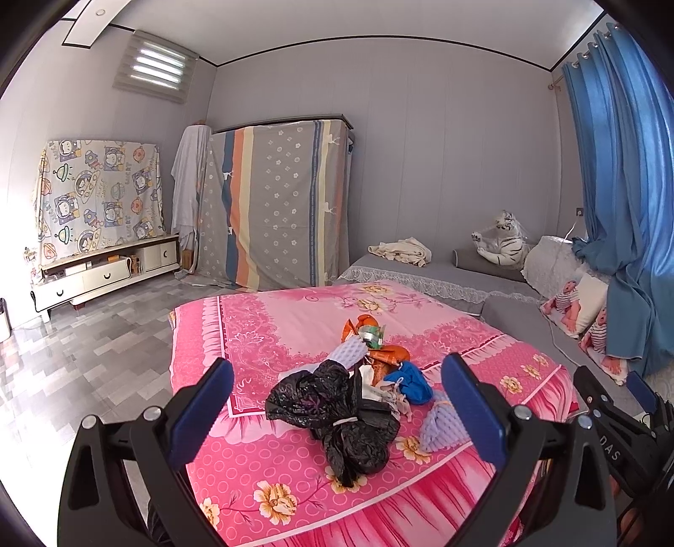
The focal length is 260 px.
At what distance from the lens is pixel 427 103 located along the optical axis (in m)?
2.022

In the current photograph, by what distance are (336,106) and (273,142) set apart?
0.847 metres

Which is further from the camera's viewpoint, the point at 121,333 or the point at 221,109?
the point at 221,109

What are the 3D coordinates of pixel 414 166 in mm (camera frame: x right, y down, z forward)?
(744, -1161, 2254)

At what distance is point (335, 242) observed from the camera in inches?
84.75

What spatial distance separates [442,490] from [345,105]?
2944 millimetres

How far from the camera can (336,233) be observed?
84.28 inches

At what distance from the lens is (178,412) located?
67mm

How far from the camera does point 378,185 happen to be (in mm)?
2404

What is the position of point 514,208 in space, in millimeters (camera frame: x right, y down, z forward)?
(1747, -777, 2057)

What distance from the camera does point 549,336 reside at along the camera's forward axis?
2.892 feet

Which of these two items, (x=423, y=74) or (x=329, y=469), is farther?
(x=423, y=74)

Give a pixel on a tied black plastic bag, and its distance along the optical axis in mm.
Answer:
[337,417], 255 mm

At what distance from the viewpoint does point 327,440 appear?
0.770 feet

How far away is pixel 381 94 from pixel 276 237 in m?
1.843

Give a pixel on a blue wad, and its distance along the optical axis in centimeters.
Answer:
(411, 381), 35.9 centimeters

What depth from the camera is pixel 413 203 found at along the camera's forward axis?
92.75 inches

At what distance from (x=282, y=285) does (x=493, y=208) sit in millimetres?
2187

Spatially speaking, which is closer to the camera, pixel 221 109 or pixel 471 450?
pixel 471 450
